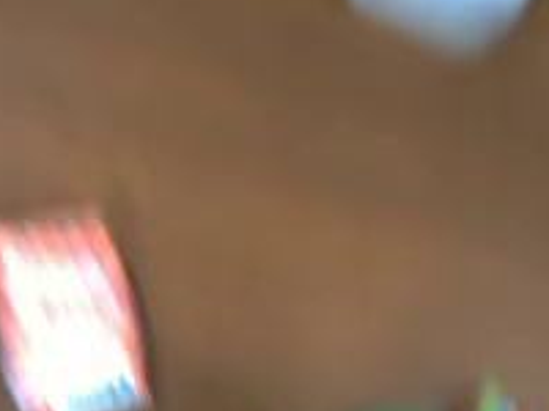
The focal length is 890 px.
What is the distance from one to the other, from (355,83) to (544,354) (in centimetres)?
18.2

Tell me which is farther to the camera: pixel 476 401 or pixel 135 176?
pixel 476 401

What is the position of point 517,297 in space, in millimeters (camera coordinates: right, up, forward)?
(135, -51, 484)

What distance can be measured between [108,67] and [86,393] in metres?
0.15

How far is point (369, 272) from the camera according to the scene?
1.502 feet

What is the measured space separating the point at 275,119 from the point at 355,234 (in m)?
0.07

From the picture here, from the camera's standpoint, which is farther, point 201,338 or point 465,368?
point 465,368

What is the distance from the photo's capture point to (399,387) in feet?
1.47

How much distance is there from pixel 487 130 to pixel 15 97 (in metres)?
0.25

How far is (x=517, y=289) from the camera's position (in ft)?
1.59

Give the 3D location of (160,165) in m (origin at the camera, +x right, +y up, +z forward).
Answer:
(-0.054, 0.018, 0.435)

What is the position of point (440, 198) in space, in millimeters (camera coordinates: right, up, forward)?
(91, 3, 482)

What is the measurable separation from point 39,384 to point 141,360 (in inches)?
1.89

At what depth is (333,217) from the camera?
1.503ft

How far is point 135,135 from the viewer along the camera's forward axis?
434 millimetres

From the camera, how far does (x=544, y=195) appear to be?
19.83 inches

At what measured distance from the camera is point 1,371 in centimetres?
39.0

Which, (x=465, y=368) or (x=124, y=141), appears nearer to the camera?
(x=124, y=141)

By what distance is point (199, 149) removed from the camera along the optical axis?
1.453 ft

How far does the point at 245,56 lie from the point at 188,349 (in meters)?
0.15

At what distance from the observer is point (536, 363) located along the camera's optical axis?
47.9 cm
